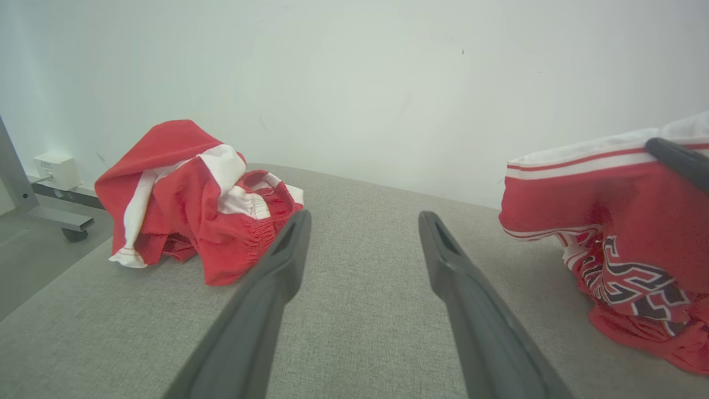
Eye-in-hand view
Q1. From this vantage point, how far off is the spot at (448, 147)?
A1. It's 60.9 cm away.

Q2. Of the spot at (352, 76) and the spot at (421, 330), which has the smaller depth?
A2. The spot at (421, 330) is nearer the lens.

Q3. Give the depth of the spot at (109, 92) relative to the camera.
A3. It's 61.6 cm away.

Q4. For this image, determine the depth of the spot at (291, 92).
A4. Approximately 58.4 cm.

Q5. How far is the spot at (352, 76) away from the spot at (448, 147)?
A5. 26.3 cm

Q6. Tell me the distance between the spot at (316, 28) and the spot at (421, 330).
A6. Roughly 56.9 cm in a straight line.

